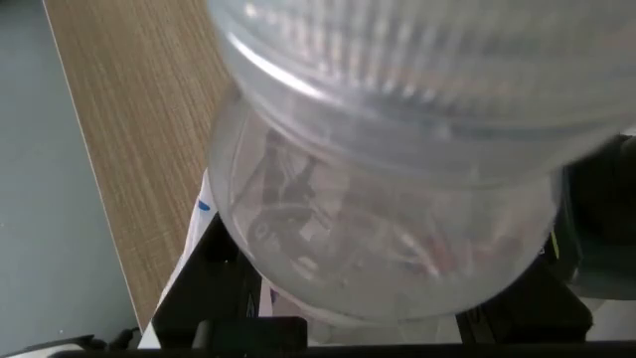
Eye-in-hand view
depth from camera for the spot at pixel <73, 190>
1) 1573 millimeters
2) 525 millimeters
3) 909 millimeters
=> 3
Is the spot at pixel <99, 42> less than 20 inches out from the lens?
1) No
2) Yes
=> 2
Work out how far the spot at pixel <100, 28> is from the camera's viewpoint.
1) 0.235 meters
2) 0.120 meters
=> 1
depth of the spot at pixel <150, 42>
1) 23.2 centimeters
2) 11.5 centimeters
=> 1
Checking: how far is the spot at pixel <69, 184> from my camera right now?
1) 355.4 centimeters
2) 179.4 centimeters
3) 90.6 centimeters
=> 3
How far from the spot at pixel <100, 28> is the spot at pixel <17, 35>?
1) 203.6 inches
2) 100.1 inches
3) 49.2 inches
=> 3
